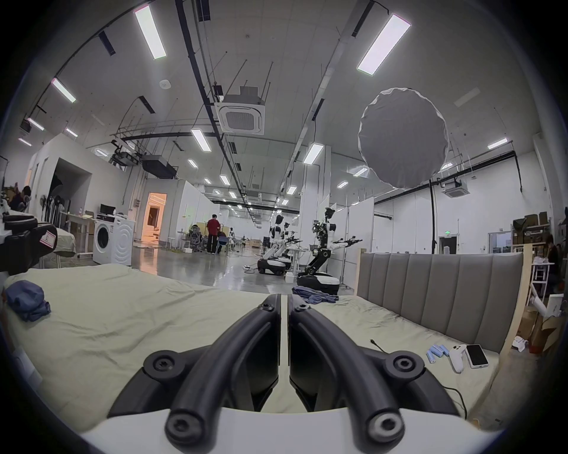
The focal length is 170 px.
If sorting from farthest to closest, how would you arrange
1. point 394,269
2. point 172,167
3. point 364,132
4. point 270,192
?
1. point 270,192
2. point 172,167
3. point 364,132
4. point 394,269

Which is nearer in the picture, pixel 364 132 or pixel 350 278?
pixel 364 132

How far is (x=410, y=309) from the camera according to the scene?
2.127 feet

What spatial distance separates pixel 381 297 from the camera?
89.9 cm

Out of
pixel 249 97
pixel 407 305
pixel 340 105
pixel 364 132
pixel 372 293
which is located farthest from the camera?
pixel 340 105

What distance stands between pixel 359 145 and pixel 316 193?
18.260ft

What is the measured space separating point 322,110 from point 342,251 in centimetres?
455.2

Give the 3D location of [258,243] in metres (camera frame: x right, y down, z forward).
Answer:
(-1.206, 0.774, 7.818)

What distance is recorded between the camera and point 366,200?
2968 mm

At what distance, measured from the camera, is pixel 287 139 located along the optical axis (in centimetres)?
654.1

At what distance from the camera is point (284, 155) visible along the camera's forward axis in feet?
24.90

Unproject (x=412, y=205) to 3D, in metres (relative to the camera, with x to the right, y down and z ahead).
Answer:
(6.548, -1.118, 6.904)

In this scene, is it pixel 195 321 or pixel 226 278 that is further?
pixel 226 278

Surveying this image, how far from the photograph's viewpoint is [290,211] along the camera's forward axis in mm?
7909

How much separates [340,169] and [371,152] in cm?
696.9

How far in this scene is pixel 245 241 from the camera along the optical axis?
24.484 ft

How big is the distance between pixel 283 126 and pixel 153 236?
7327 millimetres

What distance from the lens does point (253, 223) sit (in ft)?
26.15

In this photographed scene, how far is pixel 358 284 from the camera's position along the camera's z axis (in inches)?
46.81

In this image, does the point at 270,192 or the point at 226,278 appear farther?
the point at 270,192

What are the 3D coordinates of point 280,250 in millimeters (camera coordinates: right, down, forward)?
(-99, 654, 4697)

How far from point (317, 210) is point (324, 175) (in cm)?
162.6

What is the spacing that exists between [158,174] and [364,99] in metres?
8.57
